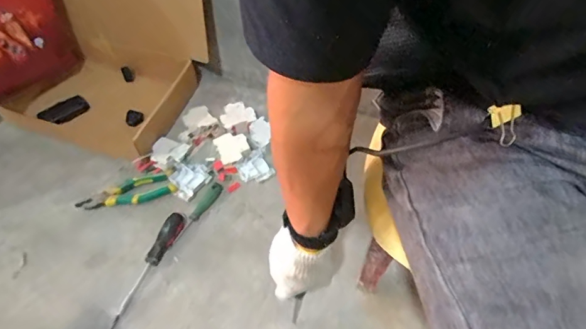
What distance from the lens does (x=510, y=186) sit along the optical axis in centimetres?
32.5

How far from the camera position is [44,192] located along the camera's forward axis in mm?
915

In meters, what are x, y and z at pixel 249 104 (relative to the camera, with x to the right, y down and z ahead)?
(-0.104, -0.144, 1.044)

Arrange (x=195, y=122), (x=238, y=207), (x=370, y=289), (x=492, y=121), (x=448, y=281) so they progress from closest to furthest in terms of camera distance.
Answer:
(x=492, y=121)
(x=448, y=281)
(x=370, y=289)
(x=238, y=207)
(x=195, y=122)

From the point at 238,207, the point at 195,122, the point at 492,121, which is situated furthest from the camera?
the point at 195,122

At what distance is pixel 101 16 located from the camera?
1.033 meters

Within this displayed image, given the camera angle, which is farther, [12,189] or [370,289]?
[12,189]

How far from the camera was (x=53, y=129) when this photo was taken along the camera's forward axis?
3.349 ft

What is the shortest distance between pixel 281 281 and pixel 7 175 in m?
0.695

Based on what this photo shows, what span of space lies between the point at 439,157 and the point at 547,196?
0.272 feet

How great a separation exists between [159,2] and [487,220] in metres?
1.000

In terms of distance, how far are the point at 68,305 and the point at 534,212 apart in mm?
750

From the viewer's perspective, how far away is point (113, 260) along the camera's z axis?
0.821m

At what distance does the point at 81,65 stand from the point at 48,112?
180 millimetres

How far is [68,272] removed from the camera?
2.634 ft

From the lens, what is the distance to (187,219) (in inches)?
34.02

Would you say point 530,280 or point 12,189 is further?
point 12,189

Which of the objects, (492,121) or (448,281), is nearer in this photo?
(492,121)

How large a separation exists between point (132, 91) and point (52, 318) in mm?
583

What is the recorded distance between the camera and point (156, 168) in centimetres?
94.1

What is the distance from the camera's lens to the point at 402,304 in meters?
0.743

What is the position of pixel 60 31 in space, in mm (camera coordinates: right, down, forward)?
(-549, -315, 1034)

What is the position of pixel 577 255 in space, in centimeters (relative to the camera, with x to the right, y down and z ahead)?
(20.7, 6.6, 31.4)
